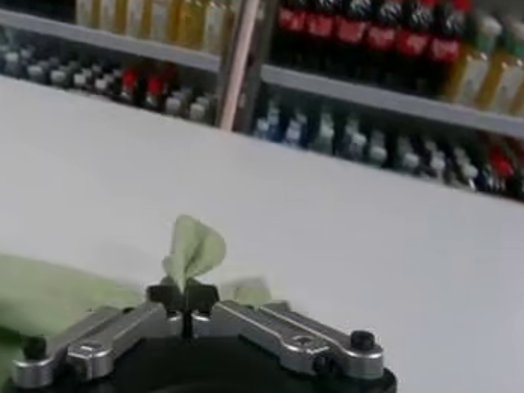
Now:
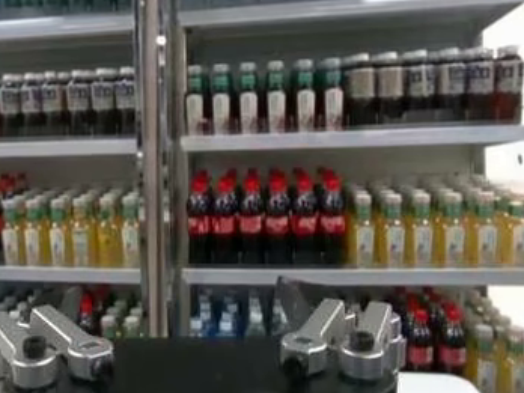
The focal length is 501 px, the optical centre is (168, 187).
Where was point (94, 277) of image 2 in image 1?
[166, 55]
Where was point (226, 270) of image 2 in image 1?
[309, 76]
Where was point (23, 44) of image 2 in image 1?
out of view
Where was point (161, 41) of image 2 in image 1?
out of view
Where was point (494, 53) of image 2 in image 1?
out of view
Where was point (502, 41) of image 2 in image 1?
out of view
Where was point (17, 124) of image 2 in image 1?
out of view
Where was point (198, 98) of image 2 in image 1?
out of view
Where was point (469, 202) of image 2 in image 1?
out of view
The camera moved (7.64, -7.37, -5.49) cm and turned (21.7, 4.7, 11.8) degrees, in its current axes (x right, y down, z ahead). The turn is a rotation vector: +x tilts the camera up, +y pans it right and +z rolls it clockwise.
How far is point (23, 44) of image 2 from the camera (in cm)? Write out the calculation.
Same point in image 1: out of view, so can't triangulate
Estimated depth ~ 159.5 cm
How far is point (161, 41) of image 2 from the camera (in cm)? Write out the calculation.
Same point in image 1: out of view, so can't triangulate
Estimated depth ~ 121.4 cm
